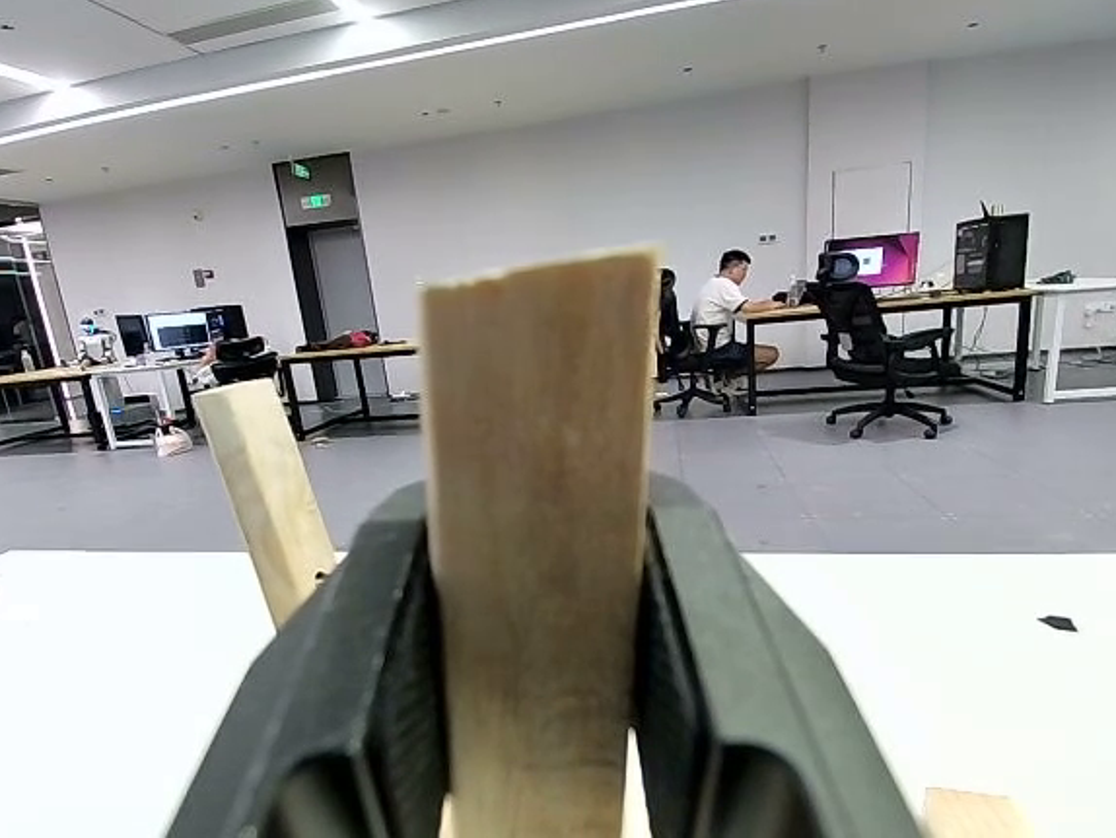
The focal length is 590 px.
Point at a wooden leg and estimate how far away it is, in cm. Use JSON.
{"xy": [535, 469], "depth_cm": 6.6}
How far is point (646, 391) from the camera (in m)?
0.064
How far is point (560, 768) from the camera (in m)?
0.076
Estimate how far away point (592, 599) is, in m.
0.069
